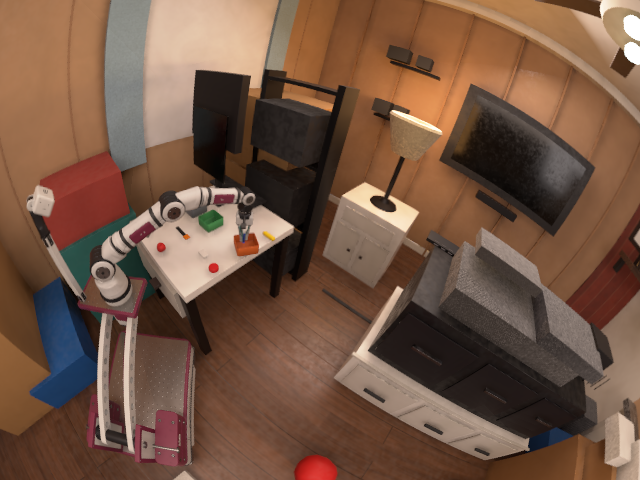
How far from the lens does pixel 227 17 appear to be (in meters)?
1.253

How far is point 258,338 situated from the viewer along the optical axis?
1.659 metres

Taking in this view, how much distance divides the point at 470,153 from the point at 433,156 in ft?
1.475

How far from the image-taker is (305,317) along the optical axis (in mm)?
1898

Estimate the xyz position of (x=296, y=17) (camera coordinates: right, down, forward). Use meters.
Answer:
(-0.237, -2.246, 1.728)

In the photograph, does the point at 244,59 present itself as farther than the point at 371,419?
Yes

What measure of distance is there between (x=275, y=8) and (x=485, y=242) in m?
2.492

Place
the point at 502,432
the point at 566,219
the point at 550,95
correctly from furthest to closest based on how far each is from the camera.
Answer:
the point at 566,219 > the point at 550,95 > the point at 502,432

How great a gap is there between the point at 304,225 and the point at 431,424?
1682 mm

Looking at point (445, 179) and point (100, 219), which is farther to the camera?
point (445, 179)

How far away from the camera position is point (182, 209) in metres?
0.817

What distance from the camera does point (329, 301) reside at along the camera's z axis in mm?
2076

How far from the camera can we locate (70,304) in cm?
108.3

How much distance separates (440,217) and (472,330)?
6.391 ft

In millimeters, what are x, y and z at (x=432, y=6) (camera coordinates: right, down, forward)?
(1156, -2399, 1481)

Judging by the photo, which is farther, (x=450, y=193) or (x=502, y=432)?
(x=450, y=193)

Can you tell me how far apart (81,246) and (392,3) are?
11.426 ft

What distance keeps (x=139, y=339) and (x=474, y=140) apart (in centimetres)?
314.4

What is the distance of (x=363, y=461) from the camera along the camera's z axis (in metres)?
1.093

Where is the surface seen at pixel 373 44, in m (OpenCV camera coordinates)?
(0.596, -2.178, 2.059)

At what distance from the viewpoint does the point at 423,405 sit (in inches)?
44.78

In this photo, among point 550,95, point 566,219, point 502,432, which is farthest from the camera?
point 566,219

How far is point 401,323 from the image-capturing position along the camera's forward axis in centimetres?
104.0
